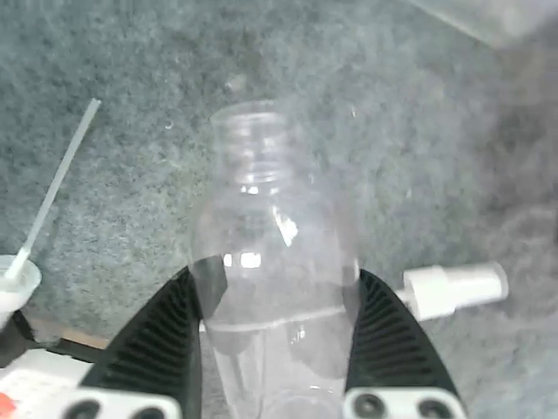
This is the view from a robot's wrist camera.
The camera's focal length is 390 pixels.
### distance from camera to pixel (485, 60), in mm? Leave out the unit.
151

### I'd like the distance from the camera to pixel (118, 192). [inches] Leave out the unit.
7

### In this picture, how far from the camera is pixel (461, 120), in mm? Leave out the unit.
160

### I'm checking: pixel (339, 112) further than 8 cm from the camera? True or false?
true

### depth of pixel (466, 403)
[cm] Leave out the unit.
22

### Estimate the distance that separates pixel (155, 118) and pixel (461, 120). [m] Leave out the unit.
0.12

